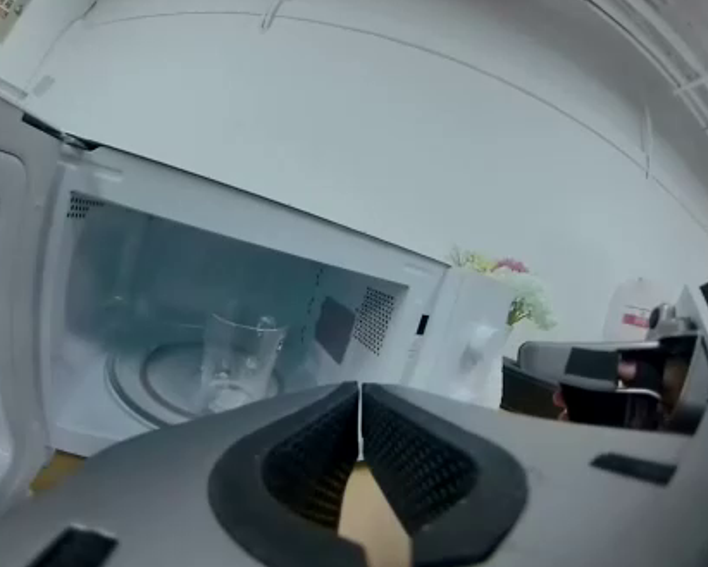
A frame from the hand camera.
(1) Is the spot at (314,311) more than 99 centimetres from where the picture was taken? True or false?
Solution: False.
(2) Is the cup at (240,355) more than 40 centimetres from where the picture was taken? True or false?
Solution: False.
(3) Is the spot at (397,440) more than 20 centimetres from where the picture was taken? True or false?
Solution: False.
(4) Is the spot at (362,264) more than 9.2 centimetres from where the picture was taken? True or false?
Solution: True.
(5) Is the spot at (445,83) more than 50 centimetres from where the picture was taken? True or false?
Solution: True.
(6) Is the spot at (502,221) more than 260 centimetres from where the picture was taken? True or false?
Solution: False.
